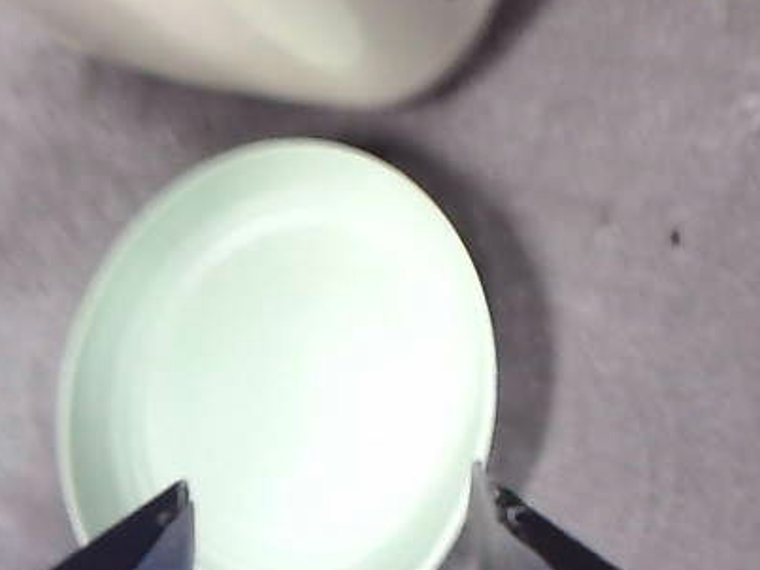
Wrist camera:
how far to the plate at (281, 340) from the fingertips
Approx. 21.8 cm.
